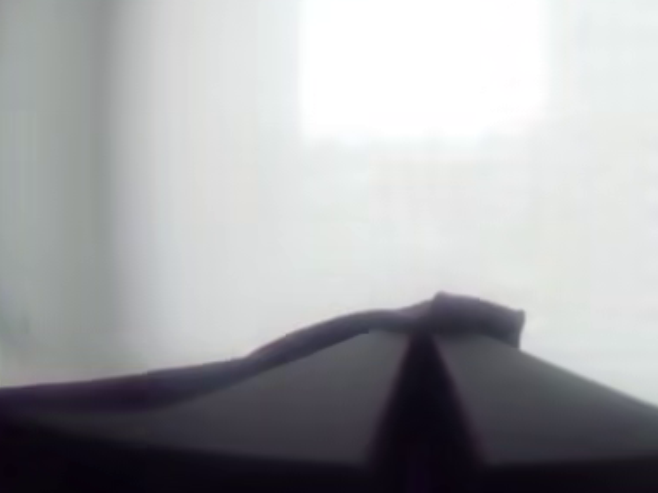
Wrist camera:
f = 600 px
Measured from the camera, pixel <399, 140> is thirty-two inches away.
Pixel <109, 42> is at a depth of thirty-nine inches.
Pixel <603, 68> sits twenty-seven inches from the camera.
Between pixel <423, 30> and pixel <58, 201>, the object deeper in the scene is pixel <58, 201>.
